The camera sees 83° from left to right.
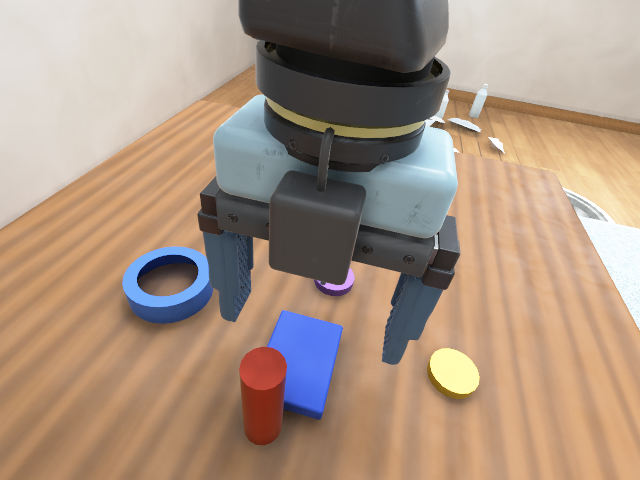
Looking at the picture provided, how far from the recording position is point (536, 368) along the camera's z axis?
0.920 ft

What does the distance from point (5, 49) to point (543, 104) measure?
3653 mm

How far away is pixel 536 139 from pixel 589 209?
1.63 meters

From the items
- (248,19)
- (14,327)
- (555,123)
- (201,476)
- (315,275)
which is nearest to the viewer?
(248,19)

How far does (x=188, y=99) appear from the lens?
2513mm

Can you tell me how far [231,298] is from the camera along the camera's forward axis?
21.4 centimetres

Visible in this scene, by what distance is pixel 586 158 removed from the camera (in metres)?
2.60

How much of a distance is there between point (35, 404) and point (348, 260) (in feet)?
0.75

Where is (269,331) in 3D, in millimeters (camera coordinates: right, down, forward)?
(-39, 71, 280)

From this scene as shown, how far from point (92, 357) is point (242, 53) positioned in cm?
343.5

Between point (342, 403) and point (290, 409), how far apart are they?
0.04 metres

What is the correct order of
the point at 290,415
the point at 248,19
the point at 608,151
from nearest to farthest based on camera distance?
the point at 248,19 < the point at 290,415 < the point at 608,151

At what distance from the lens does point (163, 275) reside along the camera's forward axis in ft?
1.02

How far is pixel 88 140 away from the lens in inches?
68.93

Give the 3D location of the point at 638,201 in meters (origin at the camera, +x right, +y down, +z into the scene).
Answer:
(1.950, -0.236, 2.193)

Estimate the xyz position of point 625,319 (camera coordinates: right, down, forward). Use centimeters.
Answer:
(28.2, 7.3, 33.0)

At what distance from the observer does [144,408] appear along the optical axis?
0.23 m

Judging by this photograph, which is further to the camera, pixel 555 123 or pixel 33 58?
pixel 555 123

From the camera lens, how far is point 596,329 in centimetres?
31.7

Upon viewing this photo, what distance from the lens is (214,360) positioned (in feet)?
0.84

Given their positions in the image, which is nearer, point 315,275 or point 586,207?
point 315,275

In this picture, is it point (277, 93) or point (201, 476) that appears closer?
point (277, 93)

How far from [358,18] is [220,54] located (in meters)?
3.14
